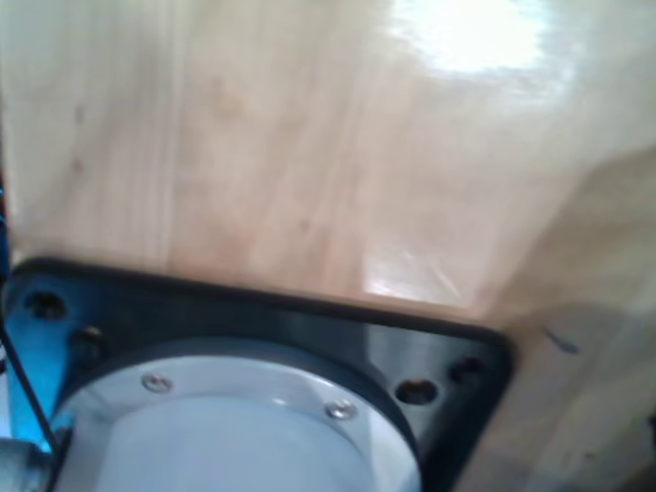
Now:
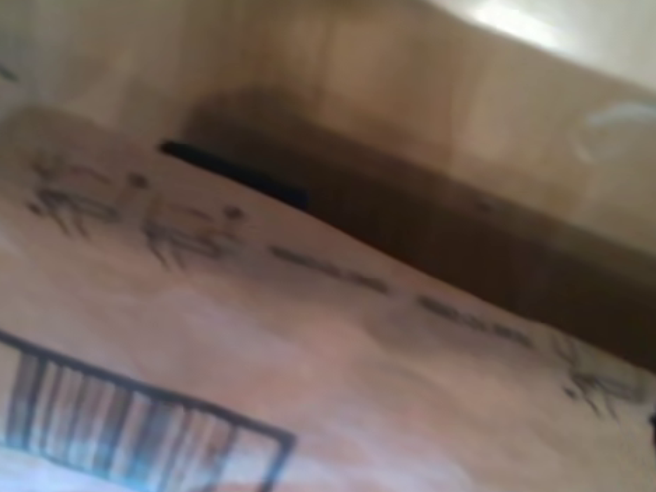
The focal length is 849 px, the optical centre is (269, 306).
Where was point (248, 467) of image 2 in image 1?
out of view
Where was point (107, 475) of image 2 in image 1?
out of view
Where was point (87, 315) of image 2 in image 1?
out of view
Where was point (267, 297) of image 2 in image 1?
out of view
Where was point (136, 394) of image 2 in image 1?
out of view
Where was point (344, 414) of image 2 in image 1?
out of view
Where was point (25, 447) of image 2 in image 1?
out of view
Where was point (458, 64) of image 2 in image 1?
out of view
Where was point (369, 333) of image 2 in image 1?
out of view
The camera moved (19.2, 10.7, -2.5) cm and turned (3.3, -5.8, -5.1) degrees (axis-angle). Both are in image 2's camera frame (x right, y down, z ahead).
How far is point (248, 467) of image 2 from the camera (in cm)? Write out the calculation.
Same point in image 1: out of view, so can't triangulate
Depth ≈ 19.7 cm
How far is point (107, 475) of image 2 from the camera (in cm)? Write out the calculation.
Same point in image 1: out of view, so can't triangulate
Depth ≈ 20.8 cm
